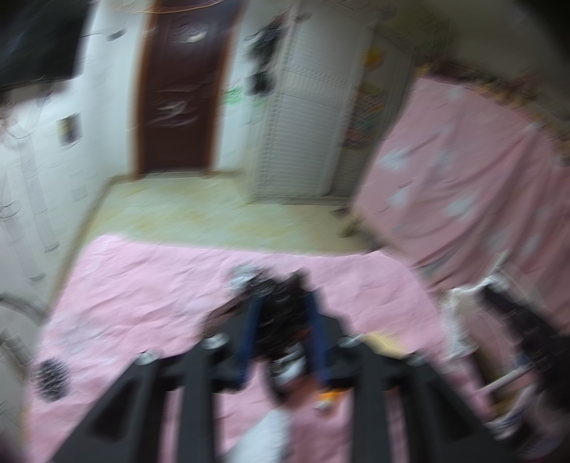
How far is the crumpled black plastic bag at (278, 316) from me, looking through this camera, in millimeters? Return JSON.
{"value_mm": 114}

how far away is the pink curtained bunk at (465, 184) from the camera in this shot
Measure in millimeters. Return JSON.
{"value_mm": 1022}

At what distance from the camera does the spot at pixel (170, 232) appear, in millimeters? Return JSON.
{"value_mm": 1460}

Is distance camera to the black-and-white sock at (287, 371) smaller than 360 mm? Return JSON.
{"value": true}

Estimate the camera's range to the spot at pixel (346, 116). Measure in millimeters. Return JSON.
{"value_mm": 1842}

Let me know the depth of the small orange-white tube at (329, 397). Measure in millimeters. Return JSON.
{"value_mm": 166}

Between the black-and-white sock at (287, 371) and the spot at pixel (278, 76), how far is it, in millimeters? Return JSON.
{"value_mm": 1816}

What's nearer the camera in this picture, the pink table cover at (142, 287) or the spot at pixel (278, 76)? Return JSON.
{"value": "pink table cover at (142, 287)"}

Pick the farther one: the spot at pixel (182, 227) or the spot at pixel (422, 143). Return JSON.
{"value": "spot at pixel (182, 227)"}

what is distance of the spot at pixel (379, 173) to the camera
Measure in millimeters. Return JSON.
{"value_mm": 1543}

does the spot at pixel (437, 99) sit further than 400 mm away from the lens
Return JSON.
{"value": true}

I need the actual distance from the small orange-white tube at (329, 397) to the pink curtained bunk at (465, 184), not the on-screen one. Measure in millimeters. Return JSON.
{"value_mm": 1429}

